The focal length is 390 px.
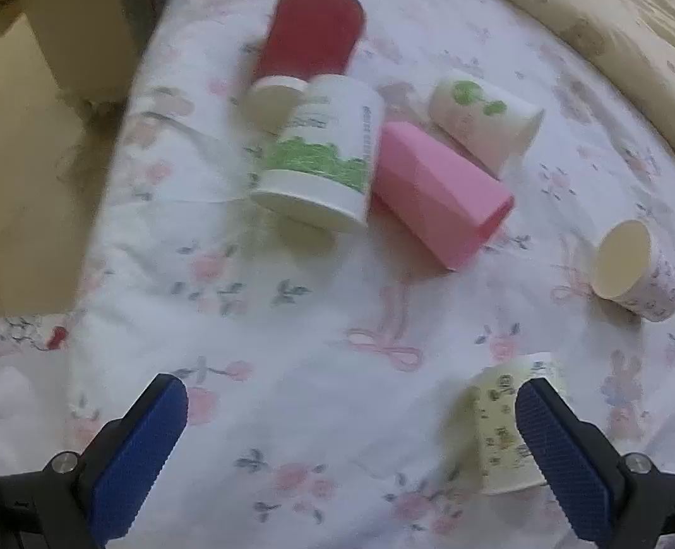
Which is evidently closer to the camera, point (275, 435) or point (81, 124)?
point (275, 435)

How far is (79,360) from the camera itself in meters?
0.187

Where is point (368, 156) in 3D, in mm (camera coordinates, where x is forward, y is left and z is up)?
(211, -17, 66)

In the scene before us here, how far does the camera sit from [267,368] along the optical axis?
210 millimetres

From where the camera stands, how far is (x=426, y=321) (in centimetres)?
24.1

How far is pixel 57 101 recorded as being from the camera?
85.7 centimetres

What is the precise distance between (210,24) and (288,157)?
0.745 feet

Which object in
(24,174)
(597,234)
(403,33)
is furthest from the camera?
(24,174)

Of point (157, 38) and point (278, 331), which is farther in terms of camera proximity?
point (157, 38)

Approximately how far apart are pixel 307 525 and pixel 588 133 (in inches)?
17.82

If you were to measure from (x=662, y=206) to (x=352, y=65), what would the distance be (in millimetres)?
368

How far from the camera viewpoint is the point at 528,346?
0.246m

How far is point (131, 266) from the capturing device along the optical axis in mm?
213

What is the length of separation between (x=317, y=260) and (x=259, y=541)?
0.171 metres

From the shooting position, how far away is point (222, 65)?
0.289 meters

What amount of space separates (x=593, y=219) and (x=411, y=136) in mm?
202

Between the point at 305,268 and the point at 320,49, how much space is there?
0.164 meters

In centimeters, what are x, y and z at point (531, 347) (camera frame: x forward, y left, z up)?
(24.5, -13.5, -5.1)

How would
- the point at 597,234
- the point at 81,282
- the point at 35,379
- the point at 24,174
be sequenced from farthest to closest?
1. the point at 24,174
2. the point at 35,379
3. the point at 597,234
4. the point at 81,282

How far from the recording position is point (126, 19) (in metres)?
0.383

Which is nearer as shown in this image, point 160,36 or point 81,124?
point 160,36

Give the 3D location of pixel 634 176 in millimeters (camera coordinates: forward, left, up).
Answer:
(332, -332, 109)

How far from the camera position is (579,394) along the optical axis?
23.2cm
